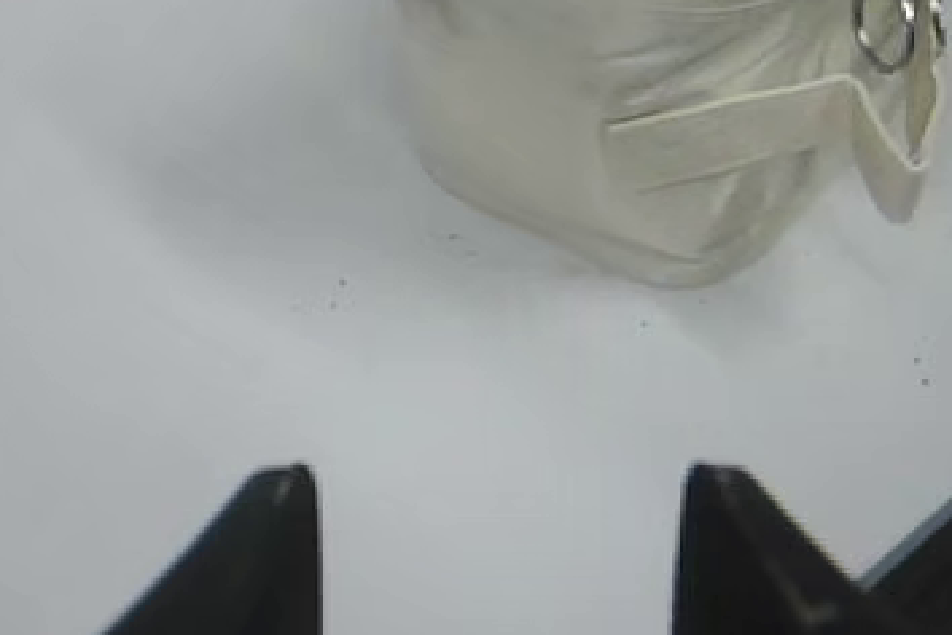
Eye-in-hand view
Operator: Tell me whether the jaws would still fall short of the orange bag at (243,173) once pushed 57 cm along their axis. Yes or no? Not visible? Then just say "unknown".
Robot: unknown
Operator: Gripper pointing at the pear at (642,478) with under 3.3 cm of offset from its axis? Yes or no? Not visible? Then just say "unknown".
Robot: unknown
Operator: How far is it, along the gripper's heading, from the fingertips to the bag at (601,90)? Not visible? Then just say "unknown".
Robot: roughly 28.3 cm
